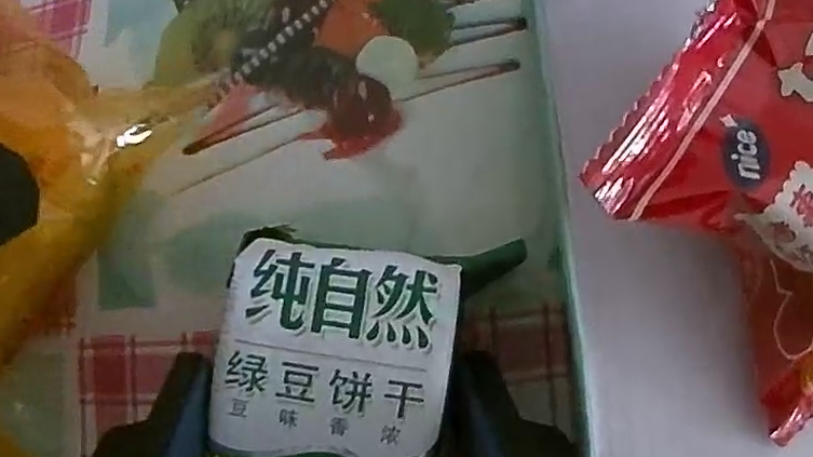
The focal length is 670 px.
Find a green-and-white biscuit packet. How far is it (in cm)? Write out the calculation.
Position in the image: (335, 341)
Opposite edges: (211, 399), (438, 434)
Size in the image = √((438 - 211)² + (434 - 399)²) = 230 px
Actual size ≈ 3.8 cm
Distance = focal length × actual size / size in the image = 670 × 3.8 / 230 = 11.1 cm
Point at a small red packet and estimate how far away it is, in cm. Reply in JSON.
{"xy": [773, 128], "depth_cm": 7.9}
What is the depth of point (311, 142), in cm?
14.7
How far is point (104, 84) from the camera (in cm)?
16.4
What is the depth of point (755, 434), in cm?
10.8
